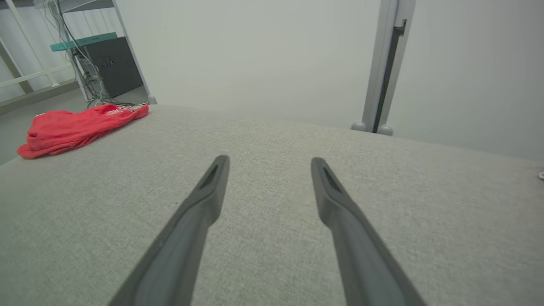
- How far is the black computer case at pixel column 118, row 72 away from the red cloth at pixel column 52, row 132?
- about 1.873 metres
